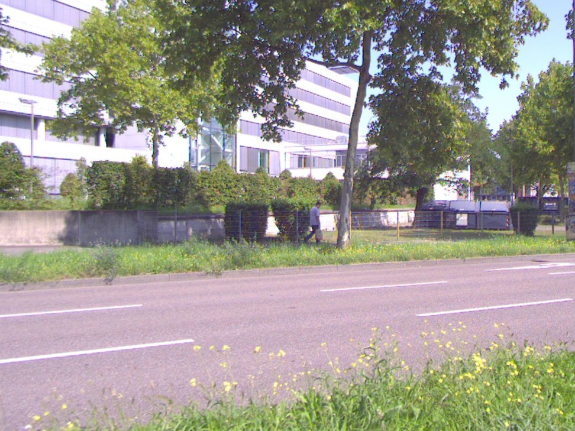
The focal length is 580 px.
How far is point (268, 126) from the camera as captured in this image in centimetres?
1798

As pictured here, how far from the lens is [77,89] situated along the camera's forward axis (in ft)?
117

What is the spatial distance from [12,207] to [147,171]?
18.0 ft

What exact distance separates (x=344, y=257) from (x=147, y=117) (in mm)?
30679

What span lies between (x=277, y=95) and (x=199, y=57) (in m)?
2.63

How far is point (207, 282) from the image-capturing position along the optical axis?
11150 mm

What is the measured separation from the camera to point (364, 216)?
4209 centimetres

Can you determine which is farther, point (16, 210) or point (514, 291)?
point (16, 210)

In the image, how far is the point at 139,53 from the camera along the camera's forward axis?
32417 millimetres

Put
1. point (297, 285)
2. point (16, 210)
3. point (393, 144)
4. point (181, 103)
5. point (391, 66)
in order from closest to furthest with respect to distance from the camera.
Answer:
point (297, 285) → point (391, 66) → point (393, 144) → point (16, 210) → point (181, 103)

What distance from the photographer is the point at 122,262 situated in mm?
12432

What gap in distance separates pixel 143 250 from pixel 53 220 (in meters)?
9.86

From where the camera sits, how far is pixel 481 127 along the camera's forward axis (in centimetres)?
3427

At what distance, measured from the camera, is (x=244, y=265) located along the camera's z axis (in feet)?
43.1

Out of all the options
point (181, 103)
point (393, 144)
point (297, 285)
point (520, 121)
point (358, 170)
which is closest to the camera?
point (297, 285)

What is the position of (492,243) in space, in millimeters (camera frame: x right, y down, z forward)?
(5922, 783, 16436)

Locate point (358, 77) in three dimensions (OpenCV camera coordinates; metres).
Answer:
(2.04, -3.82, 16.47)

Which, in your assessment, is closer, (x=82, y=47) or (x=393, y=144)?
(x=393, y=144)

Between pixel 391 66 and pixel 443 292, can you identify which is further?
pixel 391 66

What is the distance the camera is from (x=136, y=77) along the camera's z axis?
1496 inches

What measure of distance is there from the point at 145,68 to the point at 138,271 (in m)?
30.4

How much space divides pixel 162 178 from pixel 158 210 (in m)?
1.94

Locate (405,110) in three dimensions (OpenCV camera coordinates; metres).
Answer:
(3.61, -3.07, 17.44)
